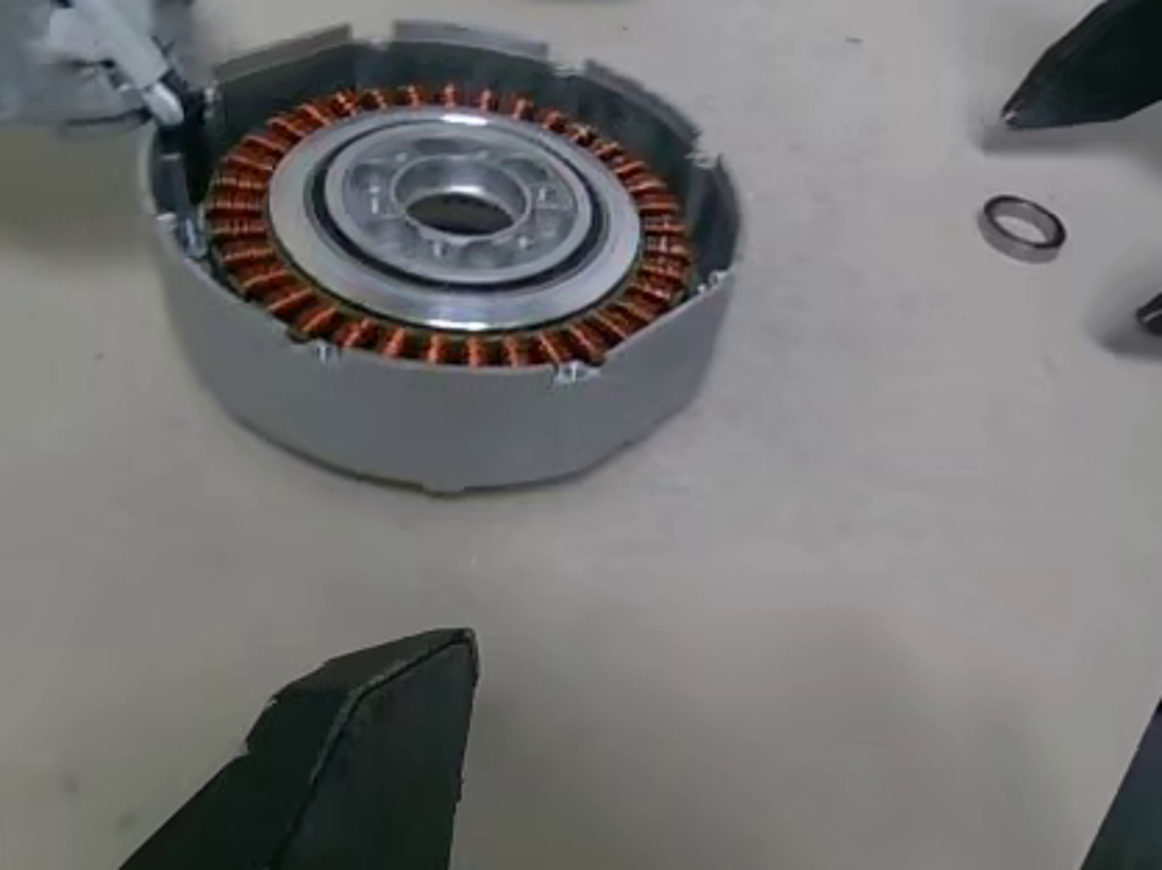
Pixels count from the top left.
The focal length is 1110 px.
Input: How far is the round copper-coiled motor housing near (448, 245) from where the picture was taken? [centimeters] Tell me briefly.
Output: The round copper-coiled motor housing near (448, 245) lies at roughly 16.3cm from the camera.
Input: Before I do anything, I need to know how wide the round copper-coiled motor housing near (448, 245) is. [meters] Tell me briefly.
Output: The physical width of the round copper-coiled motor housing near (448, 245) comes out to 0.085m.
